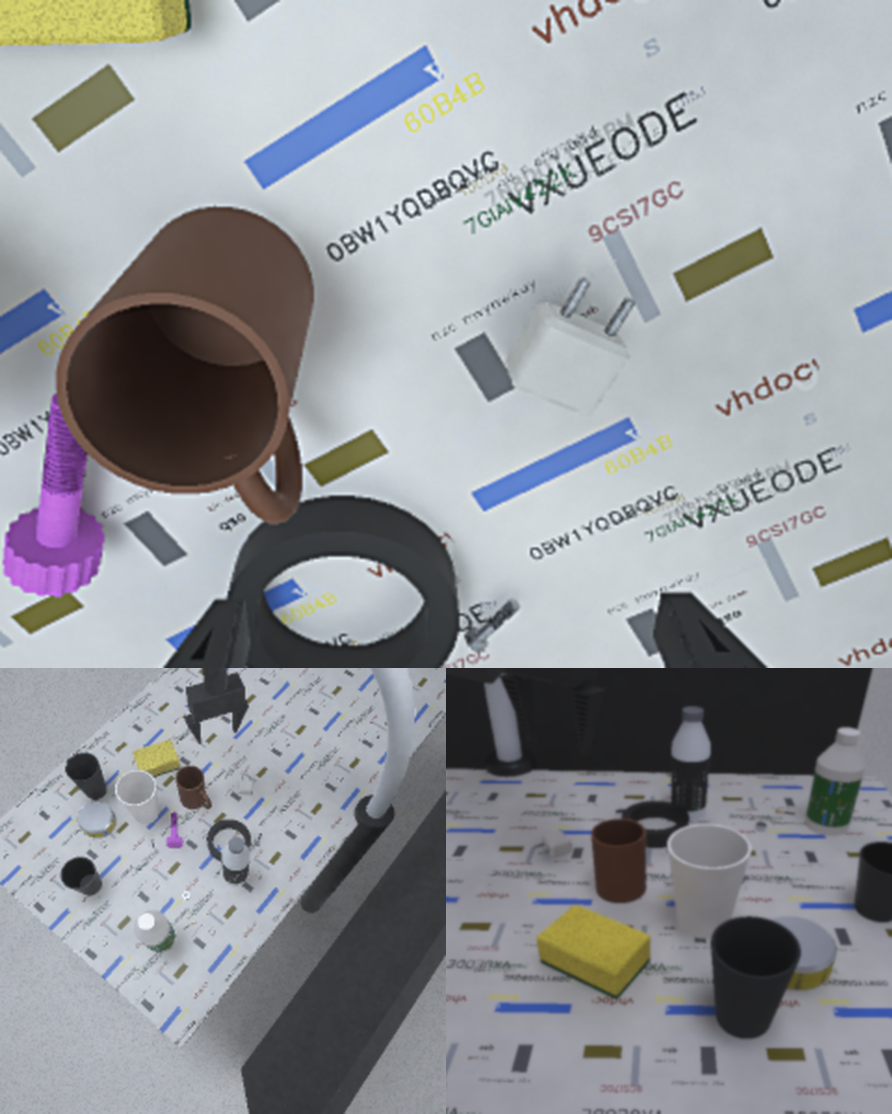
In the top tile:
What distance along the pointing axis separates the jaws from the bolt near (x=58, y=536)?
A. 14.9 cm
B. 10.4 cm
A. 14.9 cm
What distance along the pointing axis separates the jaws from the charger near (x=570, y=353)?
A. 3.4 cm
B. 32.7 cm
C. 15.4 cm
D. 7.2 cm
C. 15.4 cm
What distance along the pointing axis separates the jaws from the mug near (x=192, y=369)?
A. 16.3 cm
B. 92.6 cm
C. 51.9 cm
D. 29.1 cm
A. 16.3 cm
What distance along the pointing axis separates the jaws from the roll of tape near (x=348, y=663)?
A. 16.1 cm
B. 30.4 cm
A. 16.1 cm
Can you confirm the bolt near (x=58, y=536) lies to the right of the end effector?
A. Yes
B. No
B. No
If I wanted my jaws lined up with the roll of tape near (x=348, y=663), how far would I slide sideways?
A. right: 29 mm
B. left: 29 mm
B. left: 29 mm
